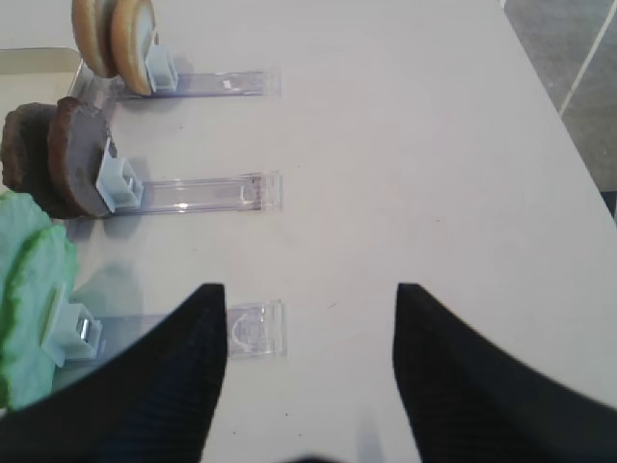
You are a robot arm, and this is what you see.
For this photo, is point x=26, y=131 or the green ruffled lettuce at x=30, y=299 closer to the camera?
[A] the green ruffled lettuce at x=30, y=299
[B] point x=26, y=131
A
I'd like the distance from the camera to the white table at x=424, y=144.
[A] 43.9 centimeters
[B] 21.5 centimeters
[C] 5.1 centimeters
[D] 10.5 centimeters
A
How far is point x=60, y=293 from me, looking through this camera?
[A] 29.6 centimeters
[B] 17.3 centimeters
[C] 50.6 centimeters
A
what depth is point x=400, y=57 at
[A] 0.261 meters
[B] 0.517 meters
B
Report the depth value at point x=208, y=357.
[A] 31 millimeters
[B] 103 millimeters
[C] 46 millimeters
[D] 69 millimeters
B
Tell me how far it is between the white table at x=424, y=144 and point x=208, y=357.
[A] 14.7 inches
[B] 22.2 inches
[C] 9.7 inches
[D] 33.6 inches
A
